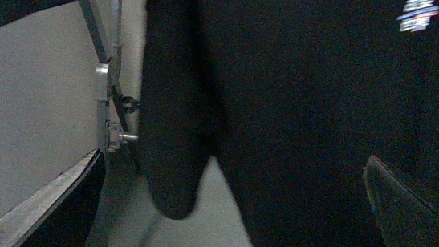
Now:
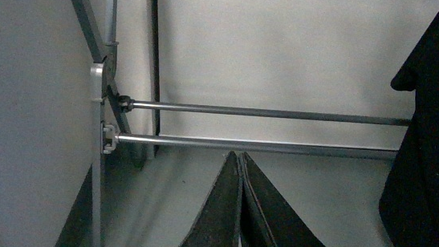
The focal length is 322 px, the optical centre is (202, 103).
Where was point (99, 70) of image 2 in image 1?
[105, 70]
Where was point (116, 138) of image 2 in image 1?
[120, 136]
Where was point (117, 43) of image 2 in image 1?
[121, 45]
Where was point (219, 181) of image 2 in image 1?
on the gripper
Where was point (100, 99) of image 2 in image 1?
[105, 99]
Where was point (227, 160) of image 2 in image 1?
on the gripper
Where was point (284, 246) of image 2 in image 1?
on the gripper
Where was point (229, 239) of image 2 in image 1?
on the gripper
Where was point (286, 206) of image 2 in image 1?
on the gripper
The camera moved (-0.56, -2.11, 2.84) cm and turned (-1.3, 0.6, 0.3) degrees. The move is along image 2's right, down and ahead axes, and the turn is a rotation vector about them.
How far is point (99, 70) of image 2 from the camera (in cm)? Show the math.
In image 1: (105, 70)
Lens distortion: small
With the camera's turn undone = (105, 70) rotated by (1.3, -0.6, -0.3) degrees = (101, 63)
Disparity in y = 63 - 70 = -7 px, too small to triangulate
Depth by eye ≈ 83.2 cm
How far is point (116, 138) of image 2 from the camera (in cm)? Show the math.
In image 1: (120, 136)
Lens distortion: small
With the camera's turn undone = (120, 136) rotated by (1.3, -0.6, -0.3) degrees = (117, 129)
Disparity in y = 129 - 138 = -9 px, too small to triangulate
Depth by eye ≈ 89.1 cm
